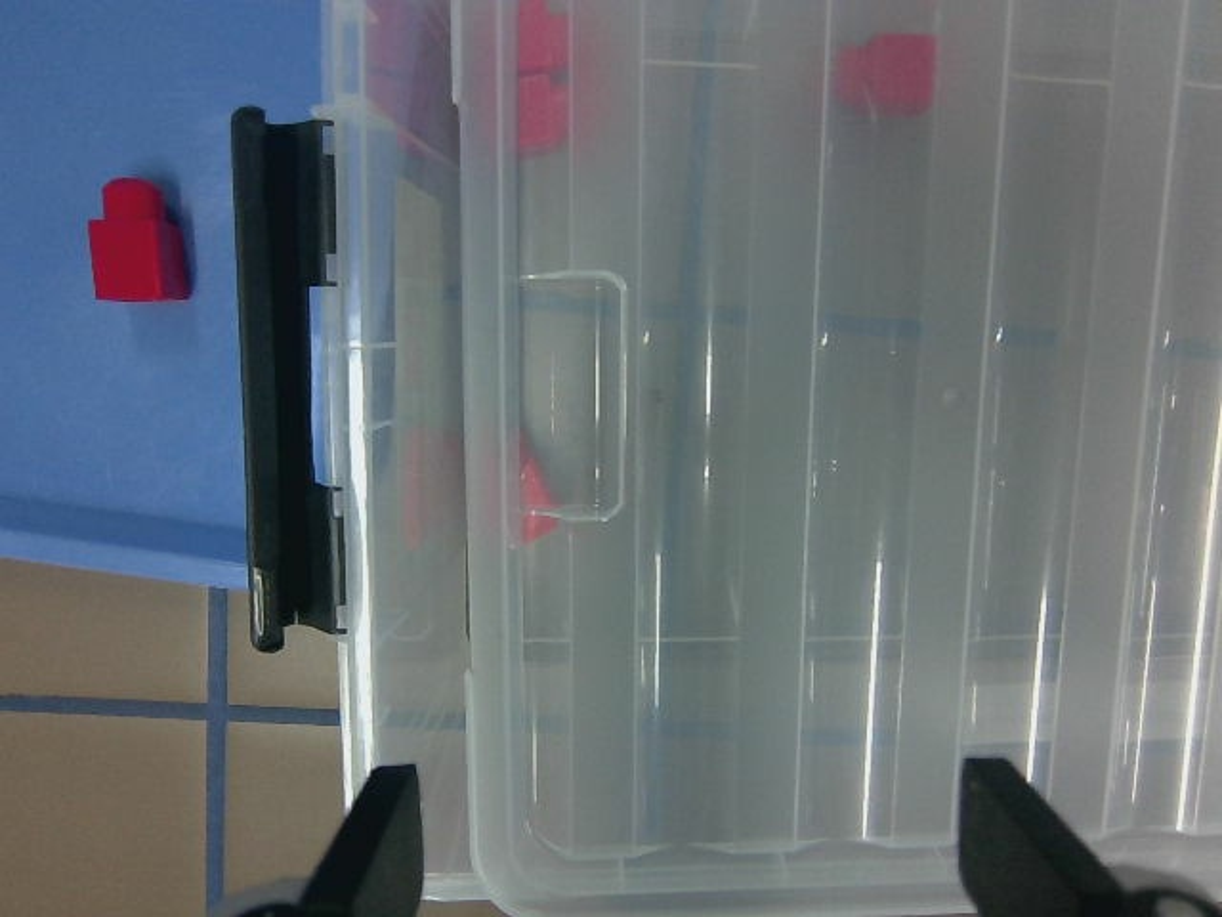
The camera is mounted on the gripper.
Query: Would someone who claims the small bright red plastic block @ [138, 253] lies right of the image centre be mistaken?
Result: yes
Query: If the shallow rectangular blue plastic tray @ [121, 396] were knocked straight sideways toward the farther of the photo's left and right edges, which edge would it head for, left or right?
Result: right
